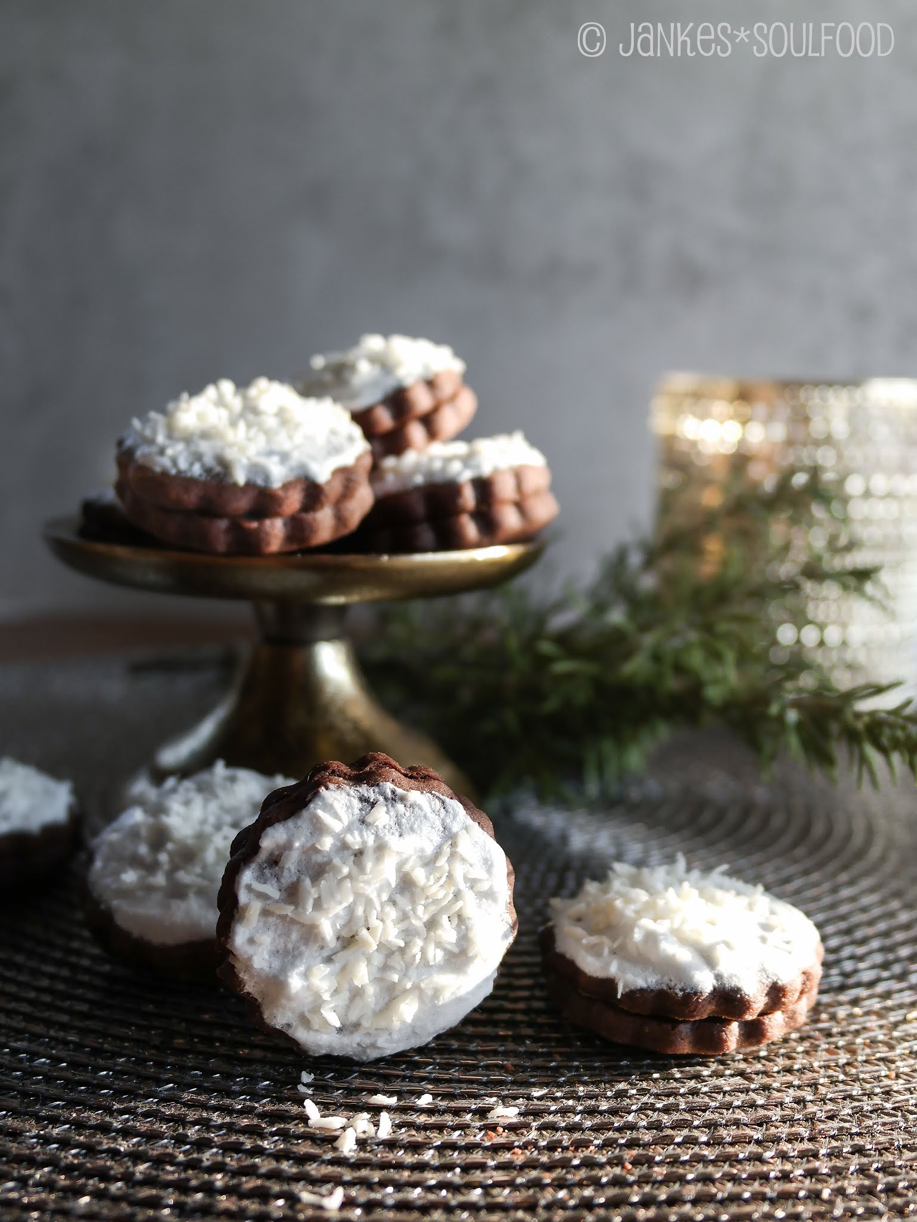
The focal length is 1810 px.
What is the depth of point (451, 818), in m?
0.33
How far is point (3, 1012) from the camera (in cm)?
34.7
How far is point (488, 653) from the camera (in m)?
0.48
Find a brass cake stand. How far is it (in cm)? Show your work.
Pixel: (294, 647)
Endpoints: (55, 555), (528, 566)
Span in the image = √((528 − 55)² + (566 − 555)²) = 473 px
Actual span ≈ 11.0 cm
Distance from the camera = focal length × actual span / span in the image = 1810 × 11.0 / 473 = 42.1 cm
